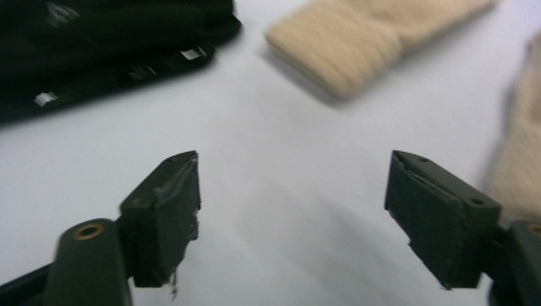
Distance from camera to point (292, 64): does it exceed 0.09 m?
Yep

